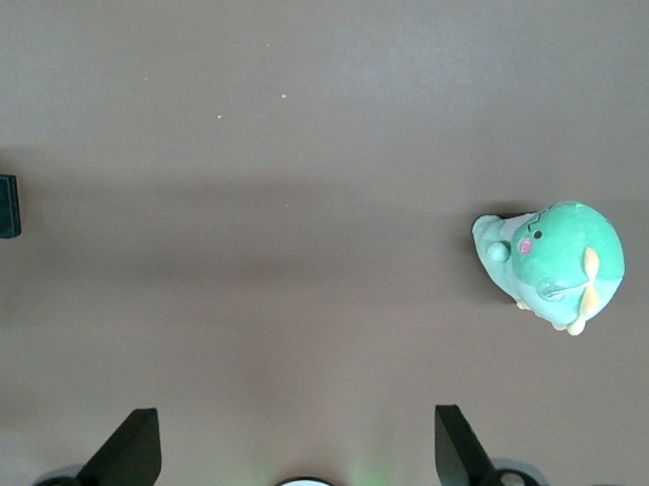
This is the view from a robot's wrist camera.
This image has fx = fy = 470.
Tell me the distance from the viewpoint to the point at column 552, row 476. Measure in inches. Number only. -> 27.8
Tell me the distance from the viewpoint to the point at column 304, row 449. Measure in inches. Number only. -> 27.9
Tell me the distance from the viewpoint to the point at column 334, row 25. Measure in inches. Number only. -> 21.5
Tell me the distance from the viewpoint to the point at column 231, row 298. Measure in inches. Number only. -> 25.3
